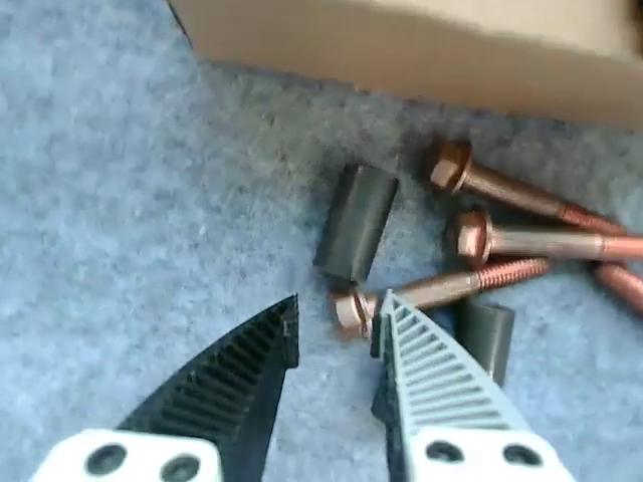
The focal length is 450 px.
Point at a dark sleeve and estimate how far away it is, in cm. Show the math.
Pixel: (357, 224)
Edge pixels: (328, 216), (381, 235)
Span in pixels = √((381 − 328)² + (235 − 216)²) = 56 px
Physical span ≈ 1.6 cm
Depth = focal length × physical span ÷ span in pixels = 450 × 1.6 ÷ 56 = 12.9 cm
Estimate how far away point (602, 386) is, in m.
0.16
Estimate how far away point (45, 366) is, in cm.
13.1
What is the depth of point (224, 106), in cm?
13.3
